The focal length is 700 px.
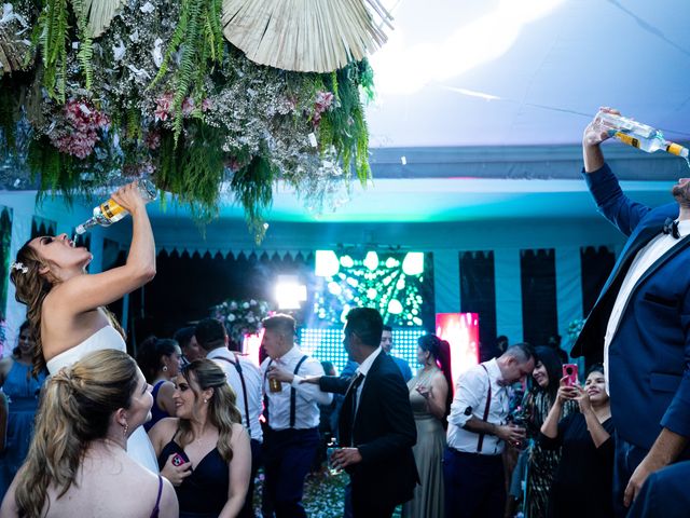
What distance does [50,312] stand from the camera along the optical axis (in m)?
2.24

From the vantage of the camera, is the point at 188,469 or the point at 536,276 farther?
the point at 536,276

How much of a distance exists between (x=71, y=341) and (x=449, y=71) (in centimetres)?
317

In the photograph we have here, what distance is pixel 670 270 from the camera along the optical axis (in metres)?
1.97

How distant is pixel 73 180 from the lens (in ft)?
7.46

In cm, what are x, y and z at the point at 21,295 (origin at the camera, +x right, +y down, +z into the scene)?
(-111, 12, 241)

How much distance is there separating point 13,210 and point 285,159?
20.4 feet

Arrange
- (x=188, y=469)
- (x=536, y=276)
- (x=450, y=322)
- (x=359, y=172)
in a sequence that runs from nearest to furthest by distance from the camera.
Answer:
(x=359, y=172)
(x=188, y=469)
(x=450, y=322)
(x=536, y=276)

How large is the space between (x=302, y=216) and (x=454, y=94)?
577 centimetres

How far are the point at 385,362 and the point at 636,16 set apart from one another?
7.83 feet

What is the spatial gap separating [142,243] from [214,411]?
1.49 m

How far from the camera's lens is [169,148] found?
7.14 ft

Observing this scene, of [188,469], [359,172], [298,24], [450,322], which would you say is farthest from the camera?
[450,322]

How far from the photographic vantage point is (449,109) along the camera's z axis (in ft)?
16.8

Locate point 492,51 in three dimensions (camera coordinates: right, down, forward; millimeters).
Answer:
(907, -1279, 4340)

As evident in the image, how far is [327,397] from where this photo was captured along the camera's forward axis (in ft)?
18.6

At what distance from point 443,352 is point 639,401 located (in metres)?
3.58

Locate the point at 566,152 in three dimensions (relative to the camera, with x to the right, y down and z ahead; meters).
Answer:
(1.67, -0.80, 5.32)

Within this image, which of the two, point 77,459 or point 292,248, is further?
point 292,248

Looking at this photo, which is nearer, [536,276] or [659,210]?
[659,210]

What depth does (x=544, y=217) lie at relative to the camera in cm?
1041

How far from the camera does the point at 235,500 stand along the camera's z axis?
124 inches

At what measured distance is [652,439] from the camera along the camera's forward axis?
1.97 m
